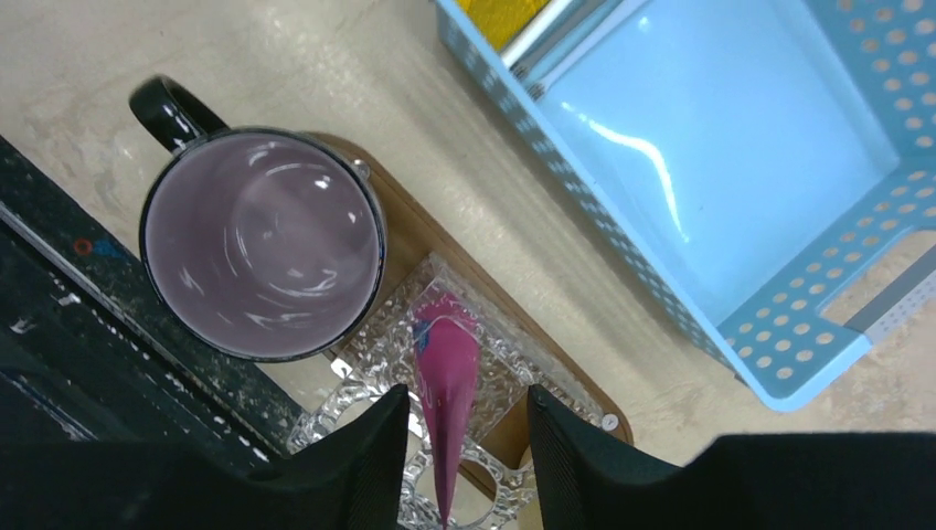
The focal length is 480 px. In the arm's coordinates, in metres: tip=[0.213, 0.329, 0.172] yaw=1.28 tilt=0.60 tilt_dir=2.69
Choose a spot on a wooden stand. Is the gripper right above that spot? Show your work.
Wooden stand: pixel (421, 237)
Going straight down, the gripper lands at: (465, 377)
Gap right in the picture ~ -0.012 m
Gap up in the picture ~ 0.037 m
Picture right, in the arm's axes = (cos(yaw), sin(yaw)) = (cos(1.28), sin(1.28)) = (0.287, 0.958)
Picture up, in the arm's axes = (-sin(yaw), cos(yaw)) = (-0.958, 0.287)
Move = gap right * picture right + gap up * picture up = -0.012 * (0.287, 0.958) + 0.037 * (-0.958, 0.287) = (-0.039, -0.001) m
New position = tip + move = (0.213, 0.329) + (-0.039, -0.001) = (0.174, 0.328) m
Distance to move = sqrt((-0.039)**2 + (-0.001)**2) = 0.039 m
Lined up (within 0.02 m)? 0.039 >= 0.02, so no
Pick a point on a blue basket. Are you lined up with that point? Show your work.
Blue basket: pixel (732, 131)
Going straight down, the gripper lands at: (465, 377)
Gap right in the picture ~ 0.190 m
Gap up in the picture ~ 0.102 m
Picture right, in the arm's axes = (cos(yaw), sin(yaw)) = (cos(1.28), sin(1.28)) = (0.287, 0.958)
Picture up, in the arm's axes = (-sin(yaw), cos(yaw)) = (-0.958, 0.287)
Move = gap right * picture right + gap up * picture up = 0.190 * (0.287, 0.958) + 0.102 * (-0.958, 0.287) = (-0.043, 0.211) m
New position = tip + move = (0.213, 0.329) + (-0.043, 0.211) = (0.170, 0.540) m
Distance to move = sqrt((-0.043)**2 + 0.211**2) = 0.215 m
Lined up (within 0.02 m)? 0.215 >= 0.02, so no
